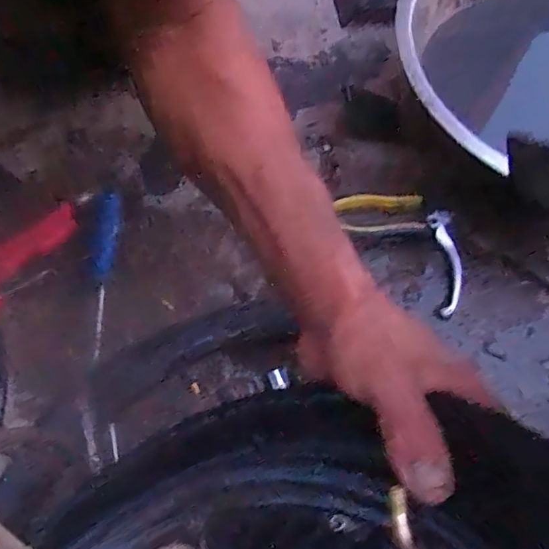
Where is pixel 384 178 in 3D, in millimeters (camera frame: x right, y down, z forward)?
(124, -106, 552)

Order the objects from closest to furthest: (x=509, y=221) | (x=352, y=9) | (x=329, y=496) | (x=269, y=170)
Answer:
(x=329, y=496) < (x=269, y=170) < (x=509, y=221) < (x=352, y=9)

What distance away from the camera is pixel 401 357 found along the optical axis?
0.23 m

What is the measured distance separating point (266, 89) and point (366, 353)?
0.633 feet

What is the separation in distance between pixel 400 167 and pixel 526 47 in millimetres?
462

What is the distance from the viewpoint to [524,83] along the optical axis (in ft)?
2.66

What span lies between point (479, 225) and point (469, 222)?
14 millimetres

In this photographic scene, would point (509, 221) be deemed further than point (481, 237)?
No

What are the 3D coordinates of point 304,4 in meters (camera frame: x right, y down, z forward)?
(0.042, -0.361, 0.685)

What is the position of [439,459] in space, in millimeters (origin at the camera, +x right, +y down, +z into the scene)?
(68, 77, 193)

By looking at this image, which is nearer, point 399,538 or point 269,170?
point 399,538

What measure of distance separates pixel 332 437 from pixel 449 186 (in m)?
0.33

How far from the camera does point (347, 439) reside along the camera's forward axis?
0.24 metres

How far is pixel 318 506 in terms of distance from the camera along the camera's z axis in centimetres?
22.0

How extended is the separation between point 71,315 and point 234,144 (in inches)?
9.55

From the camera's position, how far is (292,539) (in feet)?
0.71

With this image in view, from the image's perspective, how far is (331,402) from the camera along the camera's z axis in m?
0.26

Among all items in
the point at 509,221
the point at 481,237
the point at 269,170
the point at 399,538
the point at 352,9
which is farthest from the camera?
the point at 352,9

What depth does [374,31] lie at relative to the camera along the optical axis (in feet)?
2.00

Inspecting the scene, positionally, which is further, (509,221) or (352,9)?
(352,9)

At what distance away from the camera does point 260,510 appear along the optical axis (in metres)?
0.23

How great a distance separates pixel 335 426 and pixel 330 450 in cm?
1.3

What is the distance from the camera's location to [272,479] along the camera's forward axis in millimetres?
242
